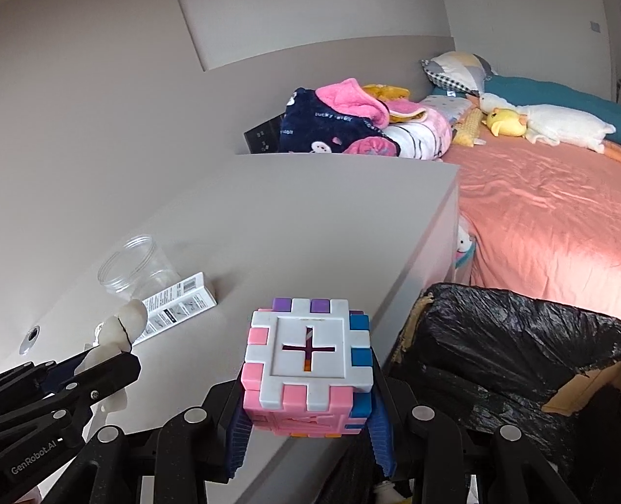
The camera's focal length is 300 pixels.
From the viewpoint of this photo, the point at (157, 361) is 9.3 inches away.
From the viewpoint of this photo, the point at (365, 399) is 3.3 inches away.
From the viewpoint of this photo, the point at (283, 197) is 16.4 inches away.
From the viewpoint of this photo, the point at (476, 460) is 2.2 inches away.
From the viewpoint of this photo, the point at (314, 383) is 3.4 inches away.
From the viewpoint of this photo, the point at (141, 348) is 10.1 inches away.
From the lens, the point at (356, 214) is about 13.3 inches away.
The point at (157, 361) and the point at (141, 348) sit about 1.3 inches from each other.
